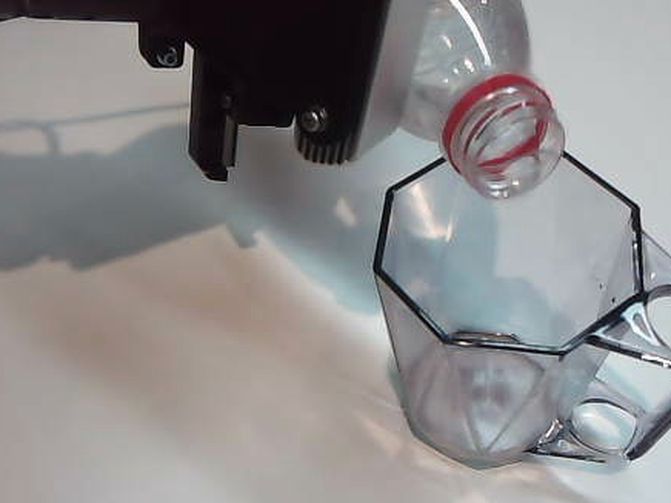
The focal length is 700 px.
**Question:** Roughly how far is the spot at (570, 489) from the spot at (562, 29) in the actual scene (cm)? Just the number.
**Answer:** 28.9

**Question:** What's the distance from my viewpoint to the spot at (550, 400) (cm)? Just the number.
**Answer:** 21.2

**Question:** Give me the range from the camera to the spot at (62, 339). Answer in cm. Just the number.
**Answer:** 31.6

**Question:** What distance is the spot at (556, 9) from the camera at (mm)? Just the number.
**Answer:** 442

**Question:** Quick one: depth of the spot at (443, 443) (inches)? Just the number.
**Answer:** 10.2

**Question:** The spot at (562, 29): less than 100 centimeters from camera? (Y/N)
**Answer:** Y.

